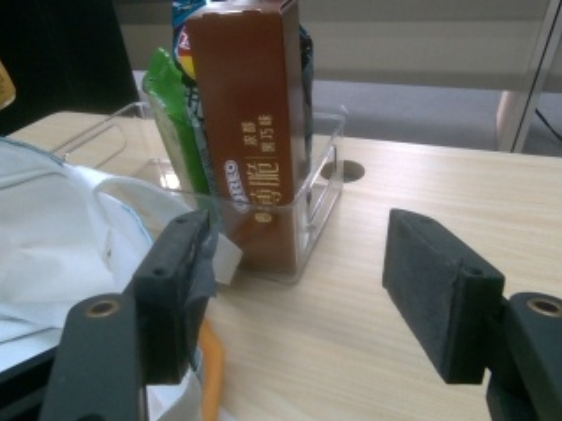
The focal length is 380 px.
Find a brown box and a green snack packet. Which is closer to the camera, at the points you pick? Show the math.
Brown box: pixel (244, 43), depth ≈ 20.2 cm
Green snack packet: pixel (161, 81), depth ≈ 27.4 cm
Compare the depths: 20.2 < 27.4
Closer: brown box
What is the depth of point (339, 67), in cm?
154.9
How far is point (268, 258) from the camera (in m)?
0.29
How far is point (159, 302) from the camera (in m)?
0.07
